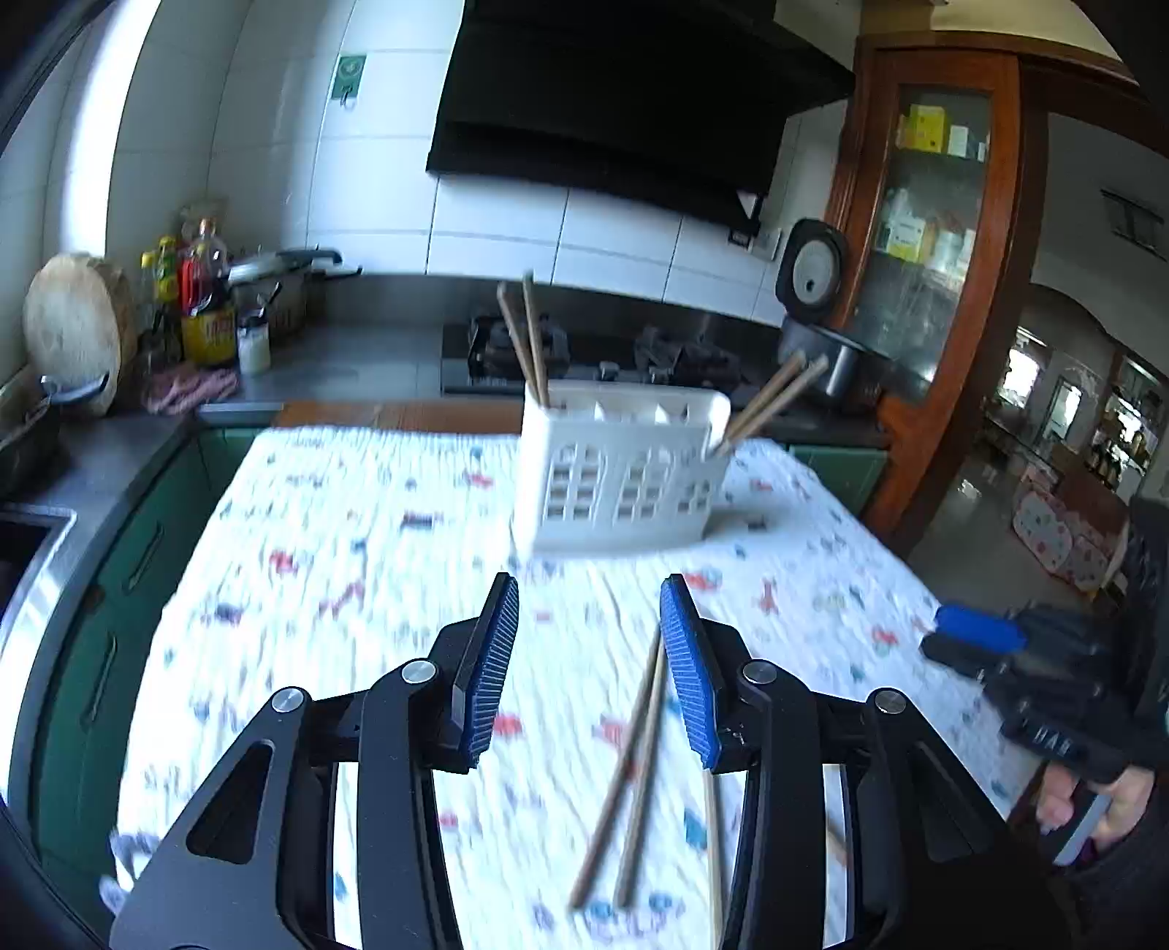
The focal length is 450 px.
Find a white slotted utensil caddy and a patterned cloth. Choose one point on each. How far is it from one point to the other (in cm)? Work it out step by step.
White slotted utensil caddy: at (622, 470), depth ≈ 36.5 cm
Patterned cloth: at (343, 546), depth ≈ 35.5 cm
Gap in the image plane ≈ 25.5 cm
Depth gap = 36.5 - 35.5 = 1.0 cm
Straight-line distance = √(gap in the image plane² + depth gap²) = √(25.5² + 1.0²) = 25.5 cm
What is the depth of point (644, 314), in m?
1.21
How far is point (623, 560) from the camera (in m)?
0.42
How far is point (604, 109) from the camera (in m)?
0.80
